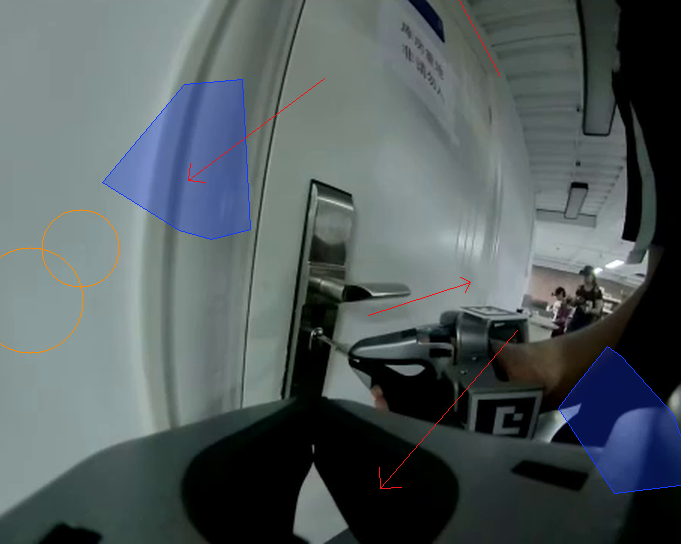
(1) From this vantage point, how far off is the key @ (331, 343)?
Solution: 30.7 cm
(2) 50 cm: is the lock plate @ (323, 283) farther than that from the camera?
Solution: No
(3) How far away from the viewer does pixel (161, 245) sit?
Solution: 14.2 cm
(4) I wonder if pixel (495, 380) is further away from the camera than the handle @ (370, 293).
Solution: No
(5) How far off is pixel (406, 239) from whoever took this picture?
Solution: 43.2 cm
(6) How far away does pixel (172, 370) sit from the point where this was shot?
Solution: 16.2 cm
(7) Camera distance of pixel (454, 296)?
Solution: 67.4 cm
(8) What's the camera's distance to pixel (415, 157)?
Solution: 42.0 cm
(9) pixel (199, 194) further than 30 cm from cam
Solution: No
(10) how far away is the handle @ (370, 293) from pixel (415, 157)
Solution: 31.3 cm
